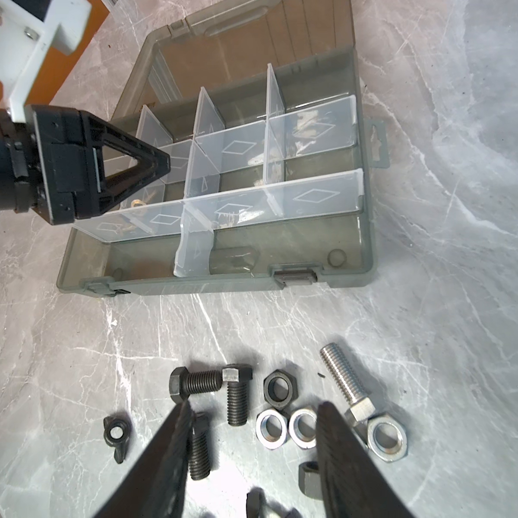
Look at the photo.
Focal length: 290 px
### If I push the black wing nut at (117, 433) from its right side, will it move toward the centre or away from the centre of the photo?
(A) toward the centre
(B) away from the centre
(B) away from the centre

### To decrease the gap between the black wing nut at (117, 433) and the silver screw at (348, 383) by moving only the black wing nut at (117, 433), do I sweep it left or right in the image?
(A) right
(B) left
(A) right

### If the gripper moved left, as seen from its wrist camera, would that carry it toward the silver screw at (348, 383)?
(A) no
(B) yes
(A) no

